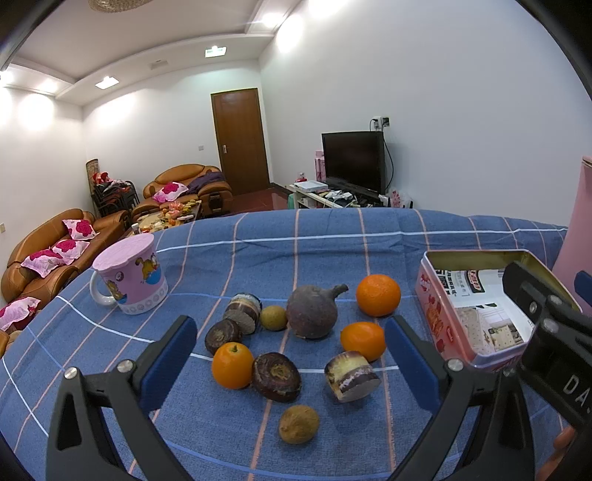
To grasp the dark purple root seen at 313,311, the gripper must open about 4.4 cm.
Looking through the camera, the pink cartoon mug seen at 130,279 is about 23.0 cm away.
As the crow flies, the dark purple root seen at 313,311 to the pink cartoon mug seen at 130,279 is 22.3 cm.
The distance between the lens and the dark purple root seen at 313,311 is 18.4 cm.
